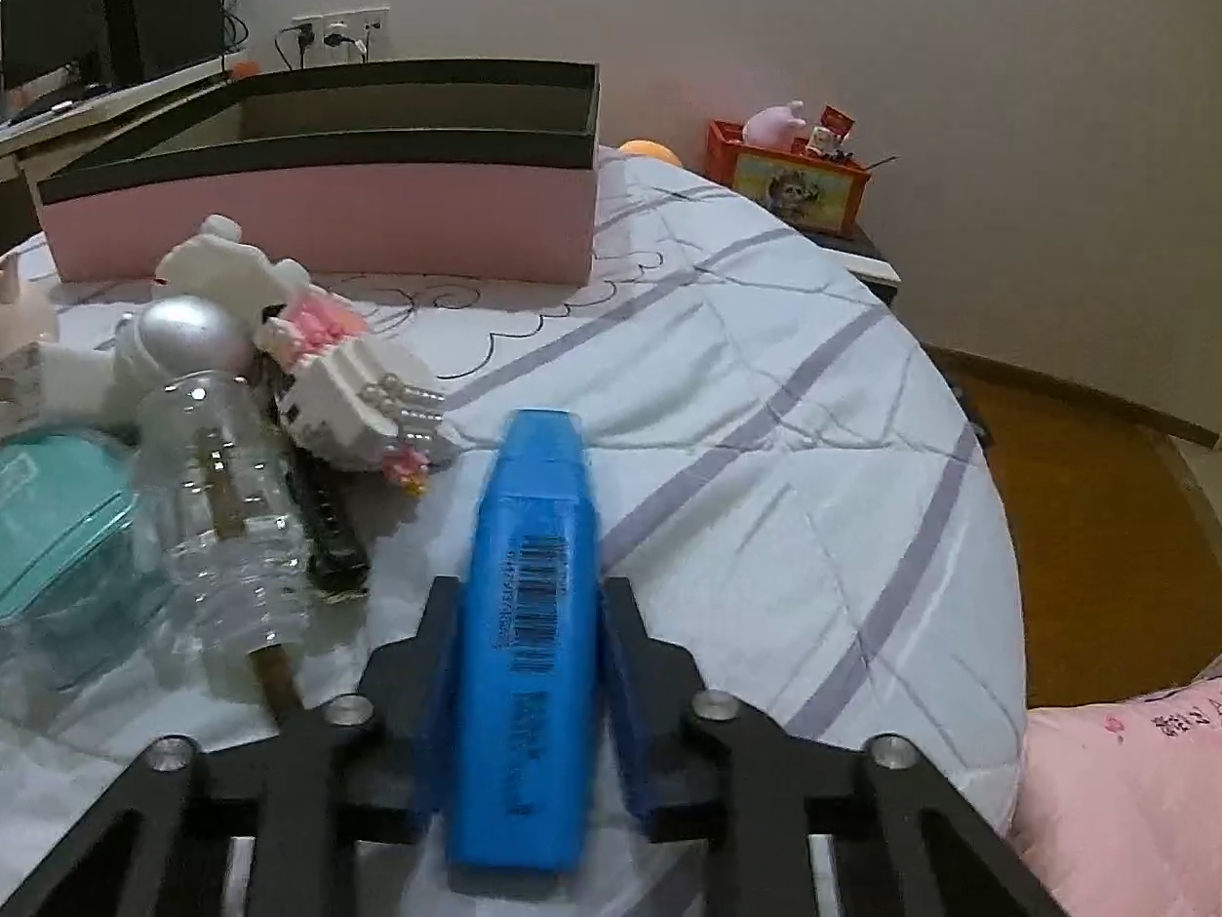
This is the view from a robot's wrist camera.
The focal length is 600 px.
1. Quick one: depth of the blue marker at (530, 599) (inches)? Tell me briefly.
From the lens, the blue marker at (530, 599) is about 4.0 inches away.
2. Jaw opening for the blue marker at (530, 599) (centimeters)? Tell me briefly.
Side to side, the width of the blue marker at (530, 599) is about 2.3 centimeters.
